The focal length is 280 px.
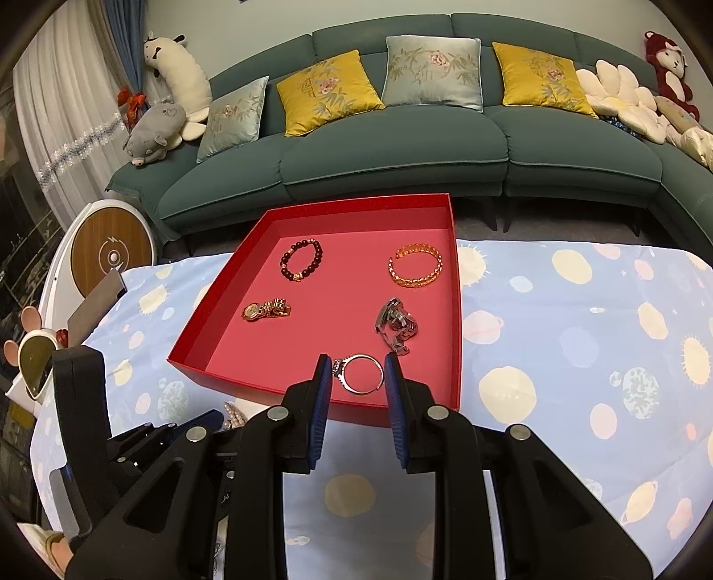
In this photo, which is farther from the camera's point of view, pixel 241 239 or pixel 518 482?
pixel 241 239

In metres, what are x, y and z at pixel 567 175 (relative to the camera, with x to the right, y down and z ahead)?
(0.617, -0.333, 0.577)

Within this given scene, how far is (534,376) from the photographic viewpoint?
0.560 feet

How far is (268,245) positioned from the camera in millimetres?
355

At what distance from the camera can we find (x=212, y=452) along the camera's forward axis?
2.41 inches

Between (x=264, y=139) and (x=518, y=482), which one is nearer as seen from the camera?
(x=518, y=482)

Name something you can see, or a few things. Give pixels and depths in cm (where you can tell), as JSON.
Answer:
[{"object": "green sofa", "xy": [392, 156], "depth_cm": 69.9}, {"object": "silver ring", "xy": [363, 375]}]

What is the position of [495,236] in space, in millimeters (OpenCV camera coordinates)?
(482, -185, 858)

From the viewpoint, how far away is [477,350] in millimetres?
201

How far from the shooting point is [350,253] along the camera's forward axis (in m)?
0.323

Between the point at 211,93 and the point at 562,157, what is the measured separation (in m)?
1.837

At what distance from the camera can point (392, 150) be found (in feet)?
2.282

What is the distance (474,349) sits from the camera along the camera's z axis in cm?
20.3

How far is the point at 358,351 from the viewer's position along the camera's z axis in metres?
0.229

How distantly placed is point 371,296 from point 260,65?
61.26 inches

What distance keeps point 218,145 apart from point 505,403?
1.441m

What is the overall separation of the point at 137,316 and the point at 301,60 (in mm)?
1398
